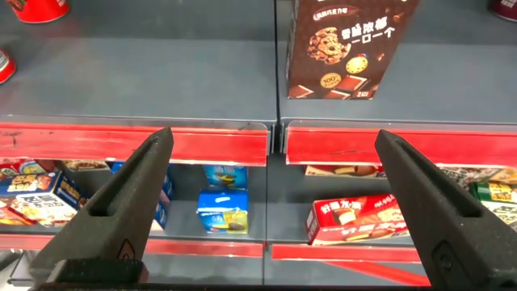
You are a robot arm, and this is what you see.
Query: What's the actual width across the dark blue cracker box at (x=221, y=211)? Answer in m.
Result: Approximately 0.093m.
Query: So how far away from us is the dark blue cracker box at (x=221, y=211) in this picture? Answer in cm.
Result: Approximately 48.5cm.
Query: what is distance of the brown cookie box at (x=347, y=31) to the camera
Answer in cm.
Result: Approximately 20.5cm.
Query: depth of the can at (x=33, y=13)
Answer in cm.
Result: Approximately 35.2cm.
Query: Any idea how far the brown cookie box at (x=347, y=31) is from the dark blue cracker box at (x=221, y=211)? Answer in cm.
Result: Approximately 37.6cm.
